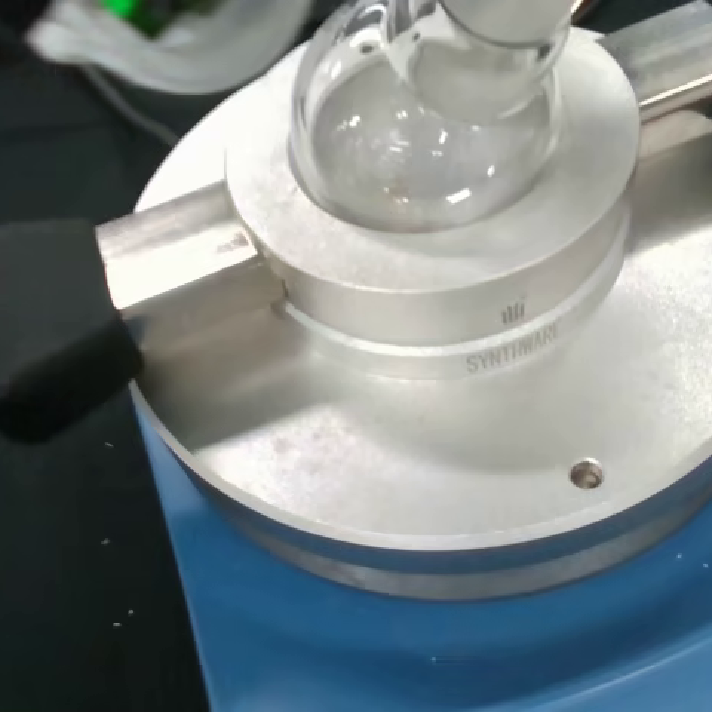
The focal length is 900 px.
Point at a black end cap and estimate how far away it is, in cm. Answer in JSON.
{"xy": [36, 327], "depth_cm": 16.2}
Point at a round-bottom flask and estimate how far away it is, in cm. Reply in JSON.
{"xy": [423, 126], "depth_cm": 16.0}
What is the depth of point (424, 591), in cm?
17.3
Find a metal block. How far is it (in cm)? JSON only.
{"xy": [438, 245], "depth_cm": 15.7}
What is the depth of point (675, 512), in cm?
17.0
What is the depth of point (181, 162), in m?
0.21
